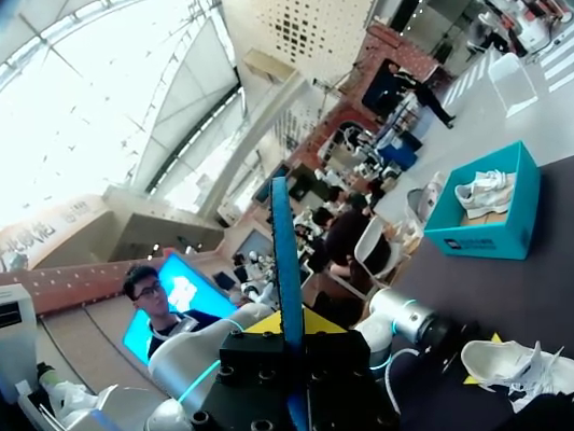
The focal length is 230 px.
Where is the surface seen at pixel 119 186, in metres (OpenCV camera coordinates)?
(-4.778, -0.867, 5.123)

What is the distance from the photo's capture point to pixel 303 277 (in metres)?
2.79

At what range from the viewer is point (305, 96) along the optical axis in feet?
22.30

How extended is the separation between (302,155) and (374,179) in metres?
2.65

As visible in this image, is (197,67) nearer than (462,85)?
No

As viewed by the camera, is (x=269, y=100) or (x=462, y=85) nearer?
(x=462, y=85)

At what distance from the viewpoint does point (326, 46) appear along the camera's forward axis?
17.963 feet

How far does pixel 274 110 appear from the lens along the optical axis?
271.21 inches

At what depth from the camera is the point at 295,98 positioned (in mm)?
6808

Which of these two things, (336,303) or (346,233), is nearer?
(346,233)

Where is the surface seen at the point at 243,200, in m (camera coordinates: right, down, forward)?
(-1.532, -0.523, 7.974)

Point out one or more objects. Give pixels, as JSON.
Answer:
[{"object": "shoe", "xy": [523, 365]}, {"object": "insole", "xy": [283, 241]}]

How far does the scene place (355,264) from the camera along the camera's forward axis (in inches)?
73.76

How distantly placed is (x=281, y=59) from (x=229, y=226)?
6.10 metres

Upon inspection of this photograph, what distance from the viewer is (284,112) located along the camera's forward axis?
283.09 inches

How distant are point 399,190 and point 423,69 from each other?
4.23 metres

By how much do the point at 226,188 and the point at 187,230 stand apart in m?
1.98

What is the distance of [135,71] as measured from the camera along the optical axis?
12.718 ft
